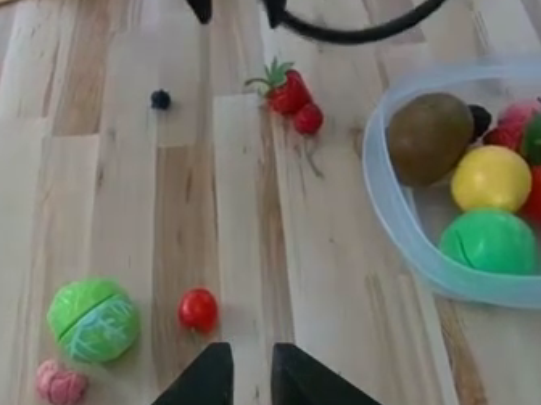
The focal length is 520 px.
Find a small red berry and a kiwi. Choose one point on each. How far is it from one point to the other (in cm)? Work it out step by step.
Small red berry: pixel (197, 309), depth ~ 30.1 cm
Kiwi: pixel (430, 130), depth ~ 31.5 cm
Gap in the image plane ~ 17.7 cm
Depth gap = 31.5 - 30.1 = 1.4 cm
Total distance = sqrt(gap in the image plane**2 + depth gap**2) = sqrt(17.7**2 + 1.4**2) = 17.8 cm
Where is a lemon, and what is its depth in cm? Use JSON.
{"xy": [495, 177], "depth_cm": 30.8}
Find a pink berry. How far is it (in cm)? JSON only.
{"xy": [63, 384], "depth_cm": 28.7}
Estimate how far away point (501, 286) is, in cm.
27.7
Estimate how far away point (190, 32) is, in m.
0.434
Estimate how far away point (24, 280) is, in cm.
33.5
